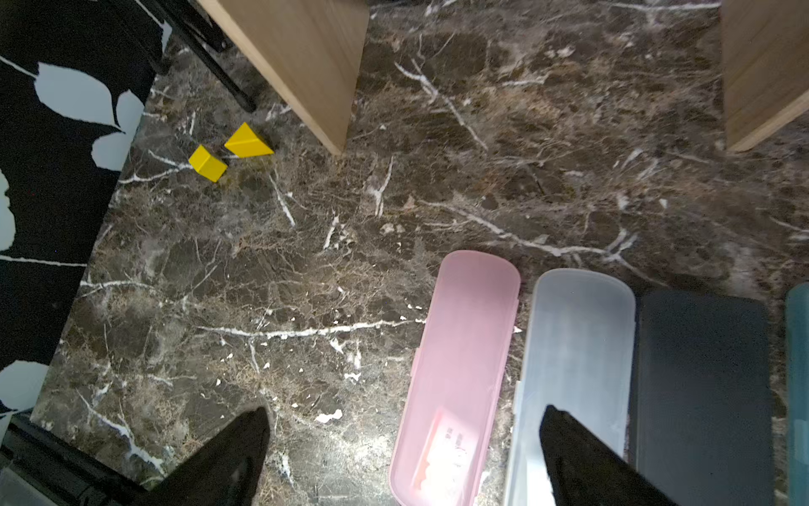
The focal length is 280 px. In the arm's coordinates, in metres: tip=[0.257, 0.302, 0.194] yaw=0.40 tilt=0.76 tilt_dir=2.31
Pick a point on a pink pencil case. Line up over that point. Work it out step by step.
Pink pencil case: at (459, 361)
Going straight down, the gripper lands at: (459, 369)
Gap right in the picture ≈ -0.001 m
Gap up in the picture ≈ 0.006 m
Picture right, in the arm's axes = (cos(yaw), sin(yaw)) = (cos(0.40), sin(0.40)) = (0.921, 0.389)
Picture up, in the arm's axes = (-sin(yaw), cos(yaw)) = (-0.389, 0.921)
Move = gap right · picture right + gap up · picture up = -0.001 · (0.921, 0.389) + 0.006 · (-0.389, 0.921) = (-0.003, 0.005) m
Target = tip + move = (0.257, 0.302) + (-0.003, 0.005) = (0.254, 0.307) m
Length of the move = √((-0.003)² + 0.005²) = 0.006 m
Lined up before moving (within 0.02 m)? 0.006 < 0.02, so yes
